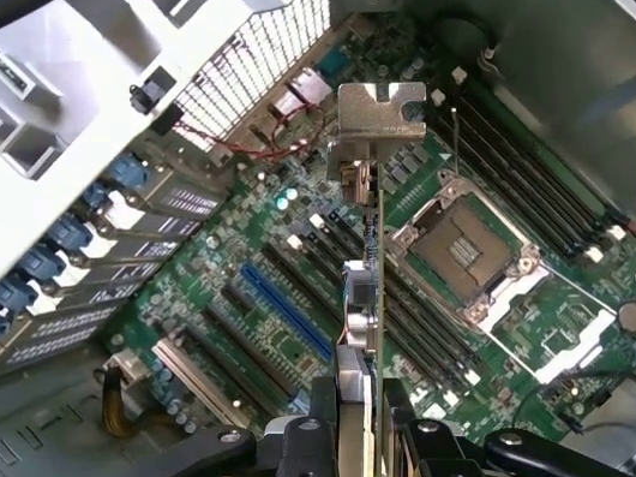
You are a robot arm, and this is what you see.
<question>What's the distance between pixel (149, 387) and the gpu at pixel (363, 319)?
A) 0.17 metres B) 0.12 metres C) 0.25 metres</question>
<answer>C</answer>
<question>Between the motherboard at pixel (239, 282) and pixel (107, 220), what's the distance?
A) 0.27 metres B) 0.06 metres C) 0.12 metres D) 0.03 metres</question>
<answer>C</answer>
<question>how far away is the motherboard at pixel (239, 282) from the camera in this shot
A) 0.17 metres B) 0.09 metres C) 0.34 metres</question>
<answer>C</answer>
